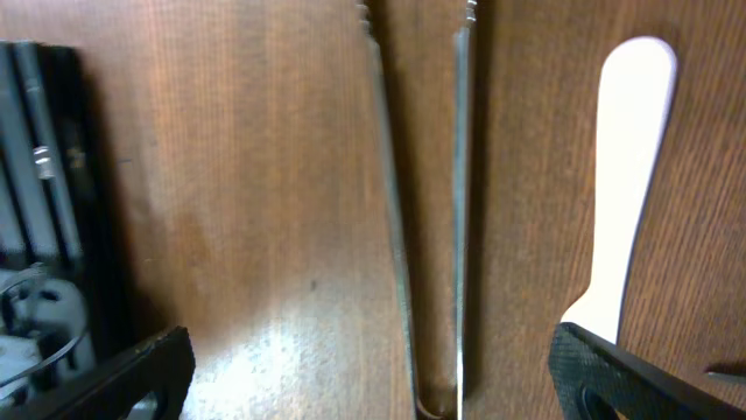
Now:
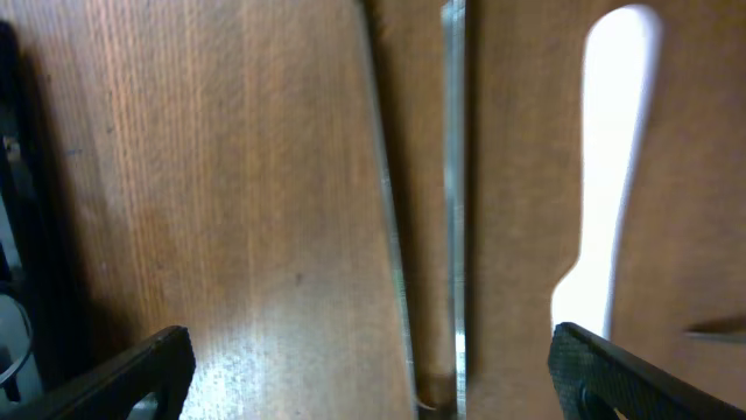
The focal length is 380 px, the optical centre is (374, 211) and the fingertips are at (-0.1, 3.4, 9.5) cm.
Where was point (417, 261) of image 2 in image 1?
[424, 277]
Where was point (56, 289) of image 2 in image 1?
[109, 279]
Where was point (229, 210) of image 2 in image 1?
[253, 218]
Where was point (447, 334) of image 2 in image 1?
[451, 348]
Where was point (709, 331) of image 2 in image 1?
[729, 372]
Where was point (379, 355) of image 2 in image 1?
[386, 361]
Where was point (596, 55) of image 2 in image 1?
[610, 84]
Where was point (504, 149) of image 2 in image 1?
[513, 174]
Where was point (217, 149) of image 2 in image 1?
[244, 163]
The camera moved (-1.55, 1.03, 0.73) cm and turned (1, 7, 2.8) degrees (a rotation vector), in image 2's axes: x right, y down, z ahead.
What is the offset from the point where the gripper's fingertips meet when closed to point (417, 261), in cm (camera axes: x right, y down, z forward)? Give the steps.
Match in image 1: (424, 277)
Lens distortion: small
Without the rotation = (424, 277) rotated by (-1, -7, -2.8) degrees = (381, 282)
Shift in x = 381 - 417 = -36 px
Pixels from centre = 381 - 374 = 7 px
Depth = (focal length * move right - pixels from centre * move ahead) / shift = (380 * (-1.55) - 7 * 0.73) / (-36) = (-589 - 5.11) / (-36) = -594.11 / (-36) = 16.5 cm
Right of the camera = (x - centre x) * depth / focal length = (417 - 374) * 16.5 / 380 = 1.9 cm
Down from the camera = (y - centre y) * depth / focal length = (261 - 211) * 16.5 / 380 = 2.2 cm
Offset = (right, down, depth) - fingertips = (1.9, 2.2, 16.5) - (-0.1, 3.4, 9.5) = (2.0, -1.2, 7.0) cm
Between the fingers? no
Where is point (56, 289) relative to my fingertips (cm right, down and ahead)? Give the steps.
Match in image 1: (109, 279)
Lens distortion: small
Without the rotation = (109, 279) rotated by (-1, -7, -2.8) degrees = (36, 309)
Shift in x = 36 - 56 = -20 px
Pixels from centre = 36 - 374 = -338 px
Depth = (focal length * move right - pixels from centre * move ahead) / shift = (380 * (-1.55) - (-338) * 0.73) / (-20) = (-589 - (-246.74)) / (-20) = -342.26 / (-20) = 17.1 cm
Right of the camera ≈ -14.5 cm
Down from the camera ≈ 3.6 cm
Offset = (right, down, depth) - fingertips = (-14.5, 3.6, 17.1) - (-0.1, 3.4, 9.5) = (-14.4, 0.2, 7.6) cm
Between the fingers? no
